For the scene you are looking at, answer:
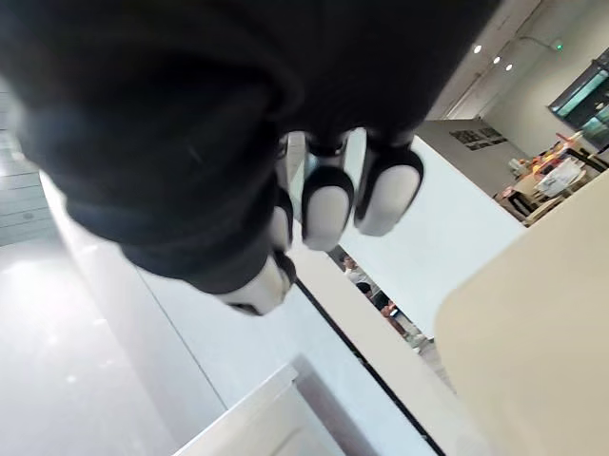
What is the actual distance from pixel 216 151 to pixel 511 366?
31.0 cm

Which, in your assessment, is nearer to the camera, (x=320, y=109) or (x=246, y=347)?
(x=320, y=109)

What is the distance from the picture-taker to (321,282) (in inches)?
18.41

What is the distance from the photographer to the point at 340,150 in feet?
0.33

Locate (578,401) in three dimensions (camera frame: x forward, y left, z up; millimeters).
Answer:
(213, -215, -123)

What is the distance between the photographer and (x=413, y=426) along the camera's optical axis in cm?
37.9

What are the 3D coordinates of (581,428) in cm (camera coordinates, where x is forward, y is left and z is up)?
(21.1, -21.8, -14.4)

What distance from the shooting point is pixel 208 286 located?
0.07 metres

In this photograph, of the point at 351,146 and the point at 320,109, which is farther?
the point at 351,146

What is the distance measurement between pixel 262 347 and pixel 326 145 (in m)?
0.56

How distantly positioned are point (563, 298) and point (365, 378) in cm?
26.4

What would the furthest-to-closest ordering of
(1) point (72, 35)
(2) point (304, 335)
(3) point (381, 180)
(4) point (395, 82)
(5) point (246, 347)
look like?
(5) point (246, 347) > (2) point (304, 335) > (3) point (381, 180) > (4) point (395, 82) > (1) point (72, 35)

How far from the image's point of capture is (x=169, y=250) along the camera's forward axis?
2.46 inches

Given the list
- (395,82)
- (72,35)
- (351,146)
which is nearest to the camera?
(72,35)

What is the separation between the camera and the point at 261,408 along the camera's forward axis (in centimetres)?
42.3

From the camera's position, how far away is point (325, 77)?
0.06m

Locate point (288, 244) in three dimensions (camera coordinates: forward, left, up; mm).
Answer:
(116, 3, -2)

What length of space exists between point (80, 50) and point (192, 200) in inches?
1.08

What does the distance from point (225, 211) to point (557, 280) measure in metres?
0.28

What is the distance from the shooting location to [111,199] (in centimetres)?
5.2

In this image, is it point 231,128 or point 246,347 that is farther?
point 246,347

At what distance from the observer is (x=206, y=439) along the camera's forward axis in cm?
37.4

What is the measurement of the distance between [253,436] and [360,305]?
24.2 centimetres
